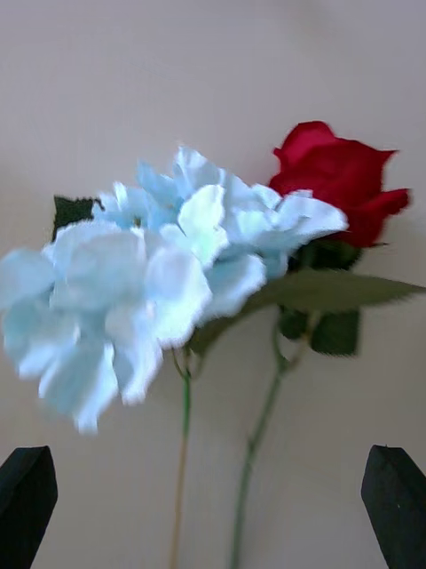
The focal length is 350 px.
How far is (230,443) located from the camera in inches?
9.74

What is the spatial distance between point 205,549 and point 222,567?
19 mm

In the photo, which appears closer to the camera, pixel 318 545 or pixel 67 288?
pixel 67 288

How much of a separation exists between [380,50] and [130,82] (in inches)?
7.03

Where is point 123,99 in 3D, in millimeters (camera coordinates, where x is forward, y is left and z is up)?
(227, 57, 122)

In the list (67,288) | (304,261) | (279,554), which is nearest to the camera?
(67,288)

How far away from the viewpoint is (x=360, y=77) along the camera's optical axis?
0.245 m

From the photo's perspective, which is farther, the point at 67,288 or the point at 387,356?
the point at 387,356

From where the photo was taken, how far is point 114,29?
22.4 centimetres

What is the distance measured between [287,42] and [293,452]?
29.1 cm

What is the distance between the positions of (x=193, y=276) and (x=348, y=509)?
9.66 inches

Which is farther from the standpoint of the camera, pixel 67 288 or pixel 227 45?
pixel 227 45

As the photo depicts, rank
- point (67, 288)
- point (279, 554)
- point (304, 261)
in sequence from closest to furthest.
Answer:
point (67, 288)
point (304, 261)
point (279, 554)

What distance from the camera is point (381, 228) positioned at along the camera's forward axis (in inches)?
7.64

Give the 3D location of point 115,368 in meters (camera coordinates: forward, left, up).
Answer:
(0.134, 0.037, -0.032)

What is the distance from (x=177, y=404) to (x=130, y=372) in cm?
11.9

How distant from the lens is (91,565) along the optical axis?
0.241 meters

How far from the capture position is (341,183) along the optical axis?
18.6 centimetres

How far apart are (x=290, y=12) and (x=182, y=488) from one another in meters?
0.341

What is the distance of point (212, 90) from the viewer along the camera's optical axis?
233 mm

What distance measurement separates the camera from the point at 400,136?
0.251 metres

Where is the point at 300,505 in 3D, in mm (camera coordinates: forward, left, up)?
(256, -66, -164)

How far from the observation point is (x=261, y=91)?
0.237m
